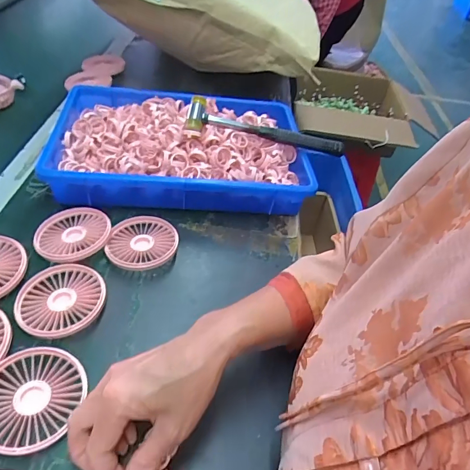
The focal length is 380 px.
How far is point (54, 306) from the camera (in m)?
0.396
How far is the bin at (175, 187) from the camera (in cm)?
58.7
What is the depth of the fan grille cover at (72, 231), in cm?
46.5
